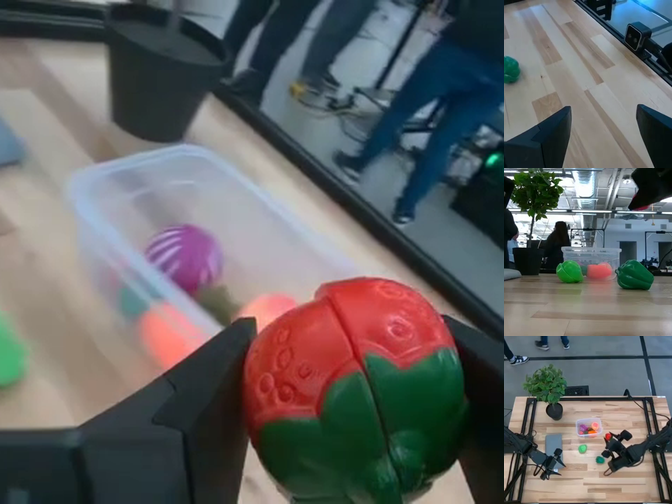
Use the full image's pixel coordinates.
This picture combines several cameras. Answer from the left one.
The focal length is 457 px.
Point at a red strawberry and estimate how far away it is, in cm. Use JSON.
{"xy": [356, 381], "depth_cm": 7.4}
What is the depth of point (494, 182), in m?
2.766
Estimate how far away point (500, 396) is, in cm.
7.5
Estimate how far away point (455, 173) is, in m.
3.168
